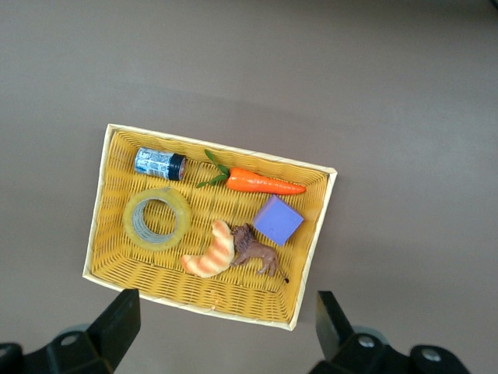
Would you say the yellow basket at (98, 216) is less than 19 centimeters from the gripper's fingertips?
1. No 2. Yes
1
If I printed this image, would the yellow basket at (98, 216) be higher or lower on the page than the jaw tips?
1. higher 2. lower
1
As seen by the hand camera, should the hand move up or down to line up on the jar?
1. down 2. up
2
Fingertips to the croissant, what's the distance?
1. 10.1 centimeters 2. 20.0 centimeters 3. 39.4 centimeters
3
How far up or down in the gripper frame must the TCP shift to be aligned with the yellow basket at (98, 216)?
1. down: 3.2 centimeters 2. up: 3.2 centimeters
1
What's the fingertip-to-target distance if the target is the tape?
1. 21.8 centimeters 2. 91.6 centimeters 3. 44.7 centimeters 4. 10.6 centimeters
3
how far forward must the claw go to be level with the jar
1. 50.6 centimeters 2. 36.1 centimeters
2
